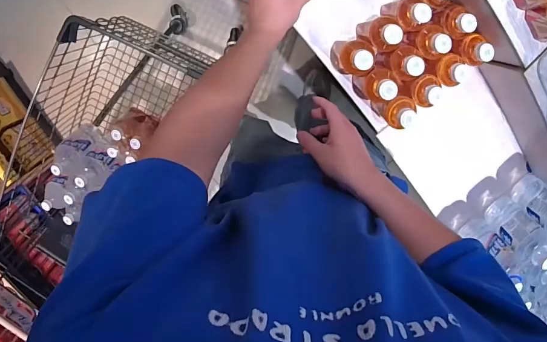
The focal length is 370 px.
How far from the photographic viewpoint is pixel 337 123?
53.2 cm

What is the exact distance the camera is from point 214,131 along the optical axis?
423 millimetres

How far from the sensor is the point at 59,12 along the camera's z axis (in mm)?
1354

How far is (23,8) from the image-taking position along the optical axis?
51.63 inches

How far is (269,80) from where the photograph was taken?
1.429m

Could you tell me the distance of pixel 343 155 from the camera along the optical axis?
19.91 inches
